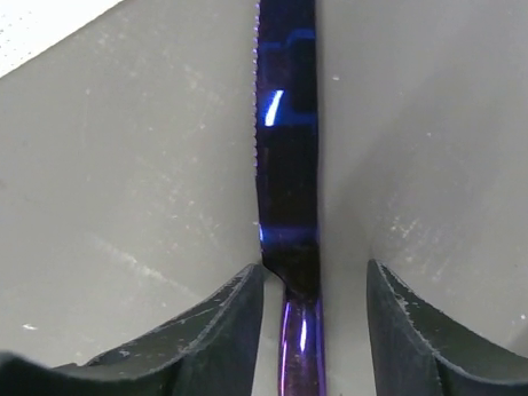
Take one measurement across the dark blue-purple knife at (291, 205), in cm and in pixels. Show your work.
Physical size ≈ 1.8 cm
Edges: (259, 207), (317, 205)
Apparent size = √((317 − 259)² + (207 − 205)²) = 58 px
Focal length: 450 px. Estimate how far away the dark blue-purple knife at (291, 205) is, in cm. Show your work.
Depth = focal length × physical size ÷ apparent size = 450 × 1.8 ÷ 58 = 14.0 cm
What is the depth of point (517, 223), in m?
0.150
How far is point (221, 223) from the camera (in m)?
0.144
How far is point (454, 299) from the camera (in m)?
0.157
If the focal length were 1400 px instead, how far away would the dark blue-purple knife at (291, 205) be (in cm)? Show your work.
Depth = focal length × physical size ÷ apparent size = 1400 × 1.8 ÷ 58 = 43.4 cm
